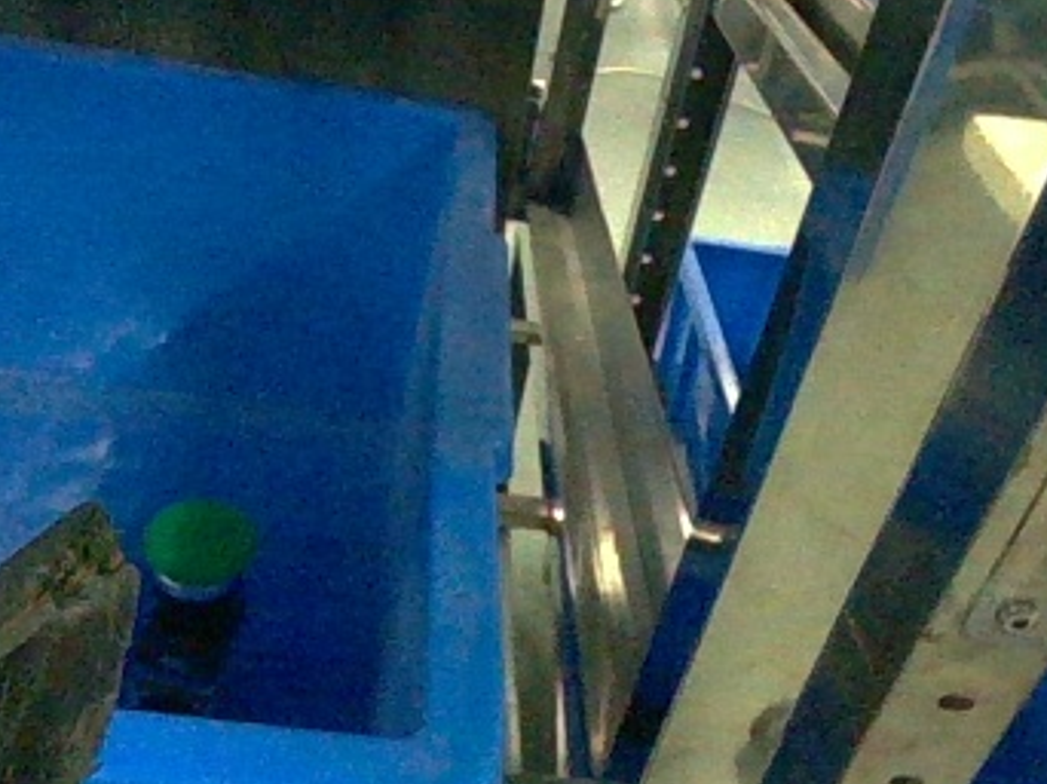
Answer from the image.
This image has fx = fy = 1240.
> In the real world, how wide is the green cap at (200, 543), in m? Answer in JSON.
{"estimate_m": 0.04}
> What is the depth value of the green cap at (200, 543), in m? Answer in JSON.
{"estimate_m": 0.41}
